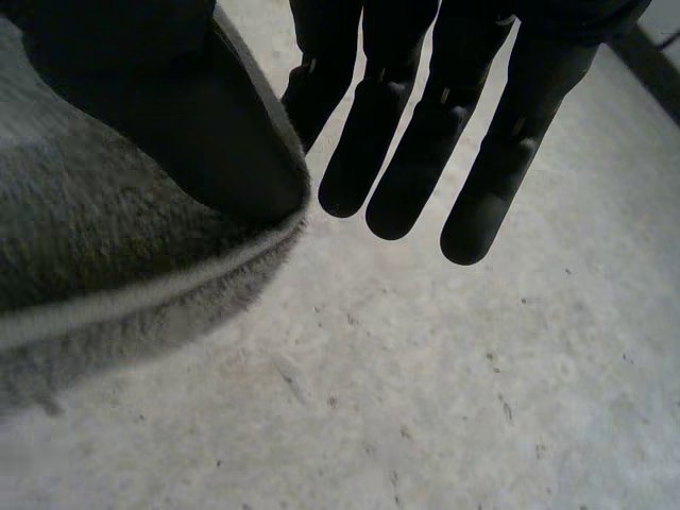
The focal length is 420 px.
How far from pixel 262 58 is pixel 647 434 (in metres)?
0.900

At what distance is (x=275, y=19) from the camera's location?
2.465 feet

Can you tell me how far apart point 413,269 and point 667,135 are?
0.898 meters

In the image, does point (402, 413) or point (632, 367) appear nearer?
point (402, 413)

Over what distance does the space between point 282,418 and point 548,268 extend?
53.9 centimetres

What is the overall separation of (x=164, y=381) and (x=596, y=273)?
2.513ft

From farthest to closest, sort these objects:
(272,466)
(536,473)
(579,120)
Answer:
(579,120) → (536,473) → (272,466)

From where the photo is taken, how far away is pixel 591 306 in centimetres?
75.4

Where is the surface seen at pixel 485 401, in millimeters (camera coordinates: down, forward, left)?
(220, 613, -219)

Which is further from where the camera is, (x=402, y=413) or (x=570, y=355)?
(x=570, y=355)

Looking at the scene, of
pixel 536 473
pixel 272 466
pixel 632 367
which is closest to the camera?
pixel 272 466

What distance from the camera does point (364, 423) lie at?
1.784 feet

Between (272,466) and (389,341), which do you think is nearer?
(272,466)

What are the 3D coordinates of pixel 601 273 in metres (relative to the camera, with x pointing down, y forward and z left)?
(0.042, 0.794, -0.508)

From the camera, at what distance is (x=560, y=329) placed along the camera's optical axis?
2.330ft

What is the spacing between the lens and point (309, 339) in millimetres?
561

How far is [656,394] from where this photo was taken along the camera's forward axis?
2.387 ft

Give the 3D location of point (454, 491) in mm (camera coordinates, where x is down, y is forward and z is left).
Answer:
(317, 549, -156)

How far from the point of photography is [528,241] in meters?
0.759

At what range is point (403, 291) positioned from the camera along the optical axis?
0.635m

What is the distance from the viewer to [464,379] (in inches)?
24.23

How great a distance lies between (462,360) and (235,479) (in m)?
0.353

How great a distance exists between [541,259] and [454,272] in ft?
0.639
